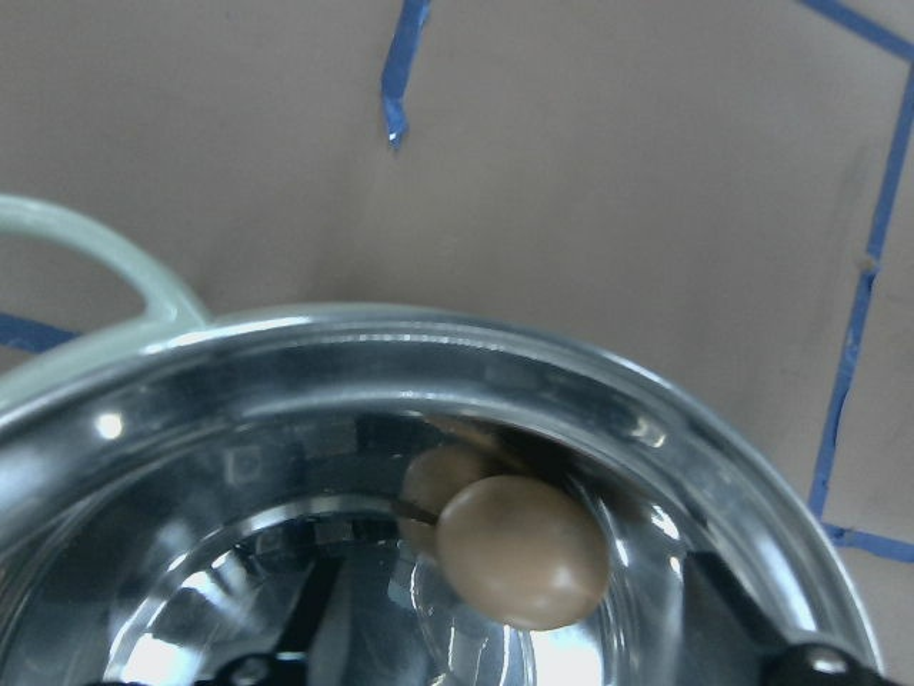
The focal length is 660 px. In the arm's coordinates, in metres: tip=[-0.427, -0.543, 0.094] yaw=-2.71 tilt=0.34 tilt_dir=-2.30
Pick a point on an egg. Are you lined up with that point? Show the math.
Egg: at (521, 550)
Where the gripper would land: (478, 554)
Error right in the picture ~ 0.013 m
Error up in the picture ~ 0.001 m
Picture right, in the arm's axes = (cos(yaw), sin(yaw)) = (cos(-2.71), sin(-2.71)) = (-0.908, -0.418)
Picture up, in the arm's axes = (-sin(yaw), cos(yaw)) = (0.418, -0.908)
Move = error right * picture right + error up * picture up = 0.013 * (-0.908, -0.418) + 0.001 * (0.418, -0.908) = (-0.011, -0.006) m
Goal = tip + move = (-0.427, -0.543) + (-0.011, -0.006) = (-0.438, -0.549) m
Length of the move = sqrt((-0.011)**2 + (-0.006)**2) = 0.013 m
Lined up (within 0.02 m)? 0.013 < 0.02, so yes
